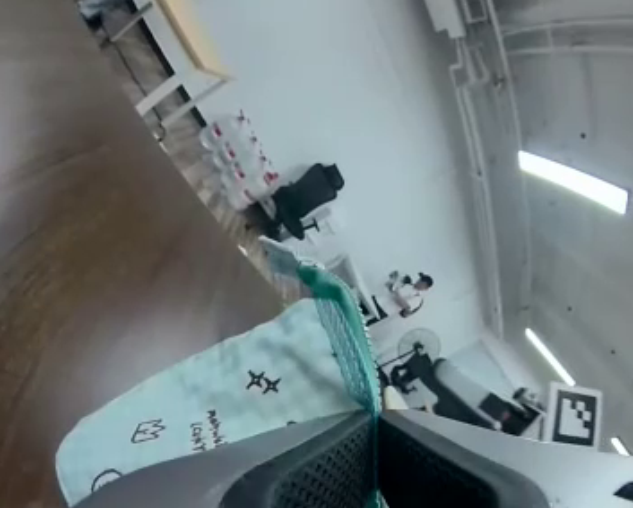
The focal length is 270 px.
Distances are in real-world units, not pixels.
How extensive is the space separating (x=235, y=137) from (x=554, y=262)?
4933 mm

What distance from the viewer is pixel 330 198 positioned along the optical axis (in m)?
3.375

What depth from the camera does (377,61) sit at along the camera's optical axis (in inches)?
110.55

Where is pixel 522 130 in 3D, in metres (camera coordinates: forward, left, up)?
(2.855, -2.675, 1.757)

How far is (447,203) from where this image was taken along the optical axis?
12.164 feet

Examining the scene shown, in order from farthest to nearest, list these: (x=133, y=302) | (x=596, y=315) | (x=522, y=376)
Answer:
(x=522, y=376)
(x=596, y=315)
(x=133, y=302)

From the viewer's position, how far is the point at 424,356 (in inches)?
180.28

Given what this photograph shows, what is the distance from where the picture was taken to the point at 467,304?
4716 millimetres

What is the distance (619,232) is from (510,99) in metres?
2.033

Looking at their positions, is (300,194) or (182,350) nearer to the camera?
(182,350)

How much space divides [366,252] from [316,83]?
7.640 ft

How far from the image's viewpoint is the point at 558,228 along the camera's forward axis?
303.5 centimetres

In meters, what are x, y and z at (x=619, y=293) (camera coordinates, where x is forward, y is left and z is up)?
(2.162, -3.867, -0.431)

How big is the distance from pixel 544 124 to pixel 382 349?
4560 millimetres

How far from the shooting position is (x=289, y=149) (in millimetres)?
3236

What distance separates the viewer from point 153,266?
16.62 inches

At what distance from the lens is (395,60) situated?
110.21 inches

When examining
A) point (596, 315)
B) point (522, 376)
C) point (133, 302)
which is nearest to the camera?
point (133, 302)

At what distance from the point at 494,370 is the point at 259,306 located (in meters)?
5.654

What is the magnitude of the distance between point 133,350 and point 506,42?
12.845ft

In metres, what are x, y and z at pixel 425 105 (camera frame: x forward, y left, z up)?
(3.060, -1.314, 1.932)

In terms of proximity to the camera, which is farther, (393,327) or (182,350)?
(393,327)

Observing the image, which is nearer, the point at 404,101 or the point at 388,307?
the point at 404,101
